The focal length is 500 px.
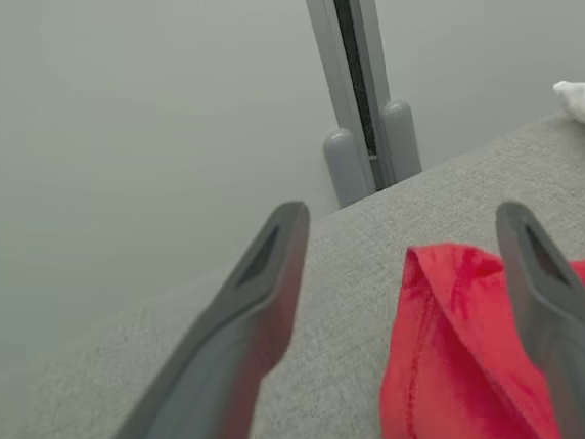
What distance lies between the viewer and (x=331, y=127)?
0.563m

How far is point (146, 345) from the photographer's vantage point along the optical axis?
242mm

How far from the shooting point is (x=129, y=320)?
266mm

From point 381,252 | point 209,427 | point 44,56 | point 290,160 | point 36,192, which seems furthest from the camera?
point 290,160

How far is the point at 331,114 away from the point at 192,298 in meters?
0.344

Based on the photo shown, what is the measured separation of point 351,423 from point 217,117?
40.4cm

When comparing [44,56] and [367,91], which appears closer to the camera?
[44,56]

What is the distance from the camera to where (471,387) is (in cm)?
15.2

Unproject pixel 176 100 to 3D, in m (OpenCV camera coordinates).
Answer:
(-0.105, -0.112, 0.505)

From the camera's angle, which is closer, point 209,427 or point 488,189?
point 209,427

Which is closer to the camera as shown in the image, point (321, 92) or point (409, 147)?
point (321, 92)

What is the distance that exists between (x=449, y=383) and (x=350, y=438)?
38 mm

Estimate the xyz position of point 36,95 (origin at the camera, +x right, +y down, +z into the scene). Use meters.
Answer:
(-0.208, -0.104, 0.471)

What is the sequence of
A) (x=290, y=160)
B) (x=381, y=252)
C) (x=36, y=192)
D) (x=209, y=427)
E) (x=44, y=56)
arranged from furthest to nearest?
1. (x=290, y=160)
2. (x=36, y=192)
3. (x=44, y=56)
4. (x=381, y=252)
5. (x=209, y=427)

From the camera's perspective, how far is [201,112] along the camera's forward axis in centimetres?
51.7

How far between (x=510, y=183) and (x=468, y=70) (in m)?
0.397

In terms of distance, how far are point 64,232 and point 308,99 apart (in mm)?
268

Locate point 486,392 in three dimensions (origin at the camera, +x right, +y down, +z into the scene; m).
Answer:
(0.061, 0.056, 0.148)

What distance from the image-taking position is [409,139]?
1.949 feet

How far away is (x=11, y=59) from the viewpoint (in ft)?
1.488

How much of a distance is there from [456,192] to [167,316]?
159mm

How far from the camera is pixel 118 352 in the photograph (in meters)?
0.246

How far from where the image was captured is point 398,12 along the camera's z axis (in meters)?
0.537
